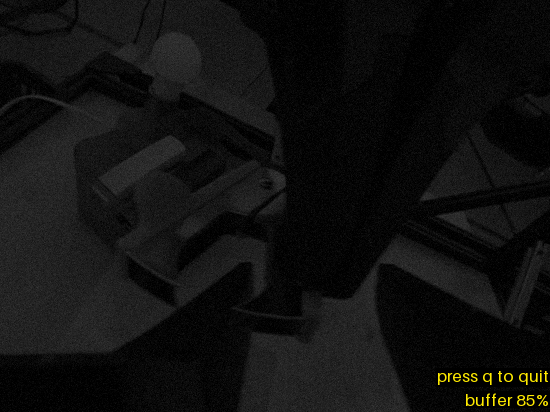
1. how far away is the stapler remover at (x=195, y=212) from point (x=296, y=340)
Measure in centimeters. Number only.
34.2
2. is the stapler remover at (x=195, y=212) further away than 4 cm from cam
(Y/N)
Y
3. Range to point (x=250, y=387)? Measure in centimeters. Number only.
34.2
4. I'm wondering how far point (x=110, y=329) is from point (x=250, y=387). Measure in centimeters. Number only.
13.7
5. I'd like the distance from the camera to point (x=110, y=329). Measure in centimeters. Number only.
32.4
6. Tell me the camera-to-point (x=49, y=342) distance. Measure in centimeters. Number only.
29.7
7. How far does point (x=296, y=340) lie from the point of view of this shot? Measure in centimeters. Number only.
39.6
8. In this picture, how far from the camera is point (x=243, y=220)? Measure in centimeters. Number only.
9.4
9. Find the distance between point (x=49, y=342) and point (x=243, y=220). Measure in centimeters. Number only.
28.8
